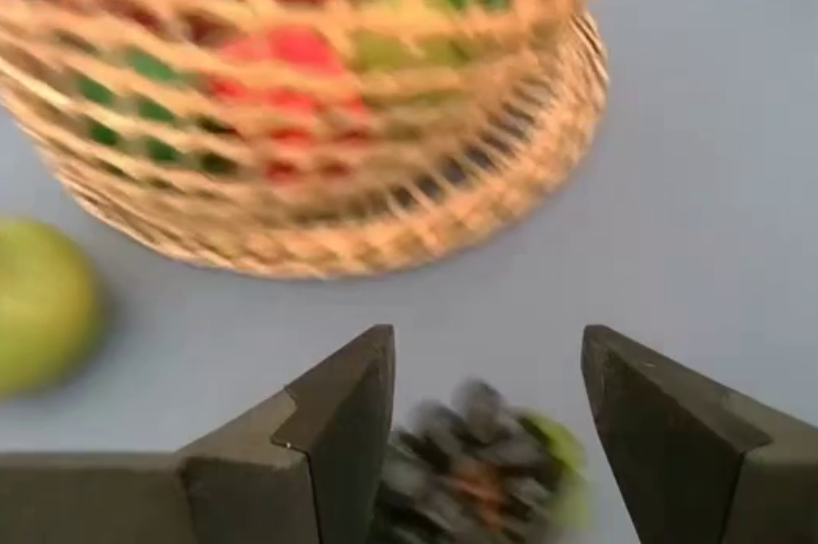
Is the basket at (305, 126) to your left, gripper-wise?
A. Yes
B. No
A.
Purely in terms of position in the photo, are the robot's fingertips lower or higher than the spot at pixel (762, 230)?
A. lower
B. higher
A.
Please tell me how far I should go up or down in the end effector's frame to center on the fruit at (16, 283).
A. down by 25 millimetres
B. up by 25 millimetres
A.
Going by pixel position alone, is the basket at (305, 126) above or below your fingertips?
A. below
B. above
B.
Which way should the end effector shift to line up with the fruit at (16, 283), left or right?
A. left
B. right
A.
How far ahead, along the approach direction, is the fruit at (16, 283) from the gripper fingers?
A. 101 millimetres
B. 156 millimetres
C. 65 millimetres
A.
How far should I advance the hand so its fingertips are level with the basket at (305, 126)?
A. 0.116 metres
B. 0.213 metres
A.
